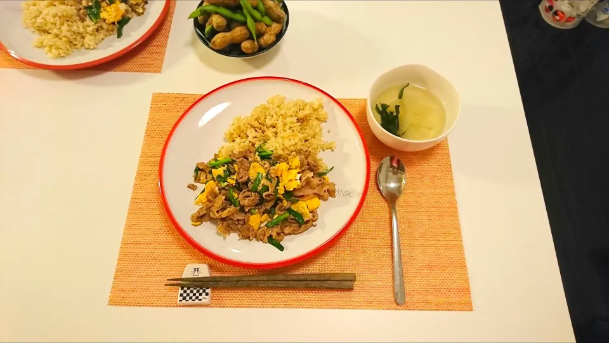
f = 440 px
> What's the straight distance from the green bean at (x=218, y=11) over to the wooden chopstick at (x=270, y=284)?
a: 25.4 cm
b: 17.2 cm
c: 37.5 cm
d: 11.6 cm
c: 37.5 cm
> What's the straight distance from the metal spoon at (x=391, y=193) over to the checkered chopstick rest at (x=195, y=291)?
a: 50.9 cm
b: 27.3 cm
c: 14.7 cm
b: 27.3 cm
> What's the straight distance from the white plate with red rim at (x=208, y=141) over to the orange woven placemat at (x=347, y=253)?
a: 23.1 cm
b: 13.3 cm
a: 23.1 cm
